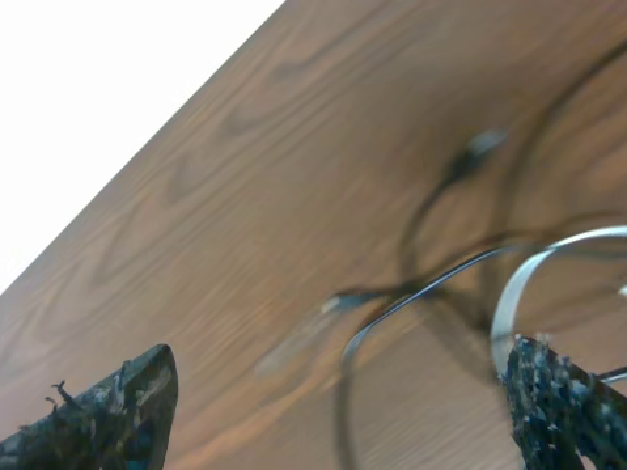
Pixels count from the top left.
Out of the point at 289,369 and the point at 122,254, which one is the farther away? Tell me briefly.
The point at 122,254, it's more distant.

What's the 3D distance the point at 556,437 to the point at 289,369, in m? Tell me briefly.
It's about 0.278 m.

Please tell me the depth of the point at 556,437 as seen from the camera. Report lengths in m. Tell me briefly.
0.079 m, roughly.

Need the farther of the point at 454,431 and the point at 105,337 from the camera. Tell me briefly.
The point at 105,337.

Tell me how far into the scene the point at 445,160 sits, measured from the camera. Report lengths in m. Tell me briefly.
It's 0.313 m away.

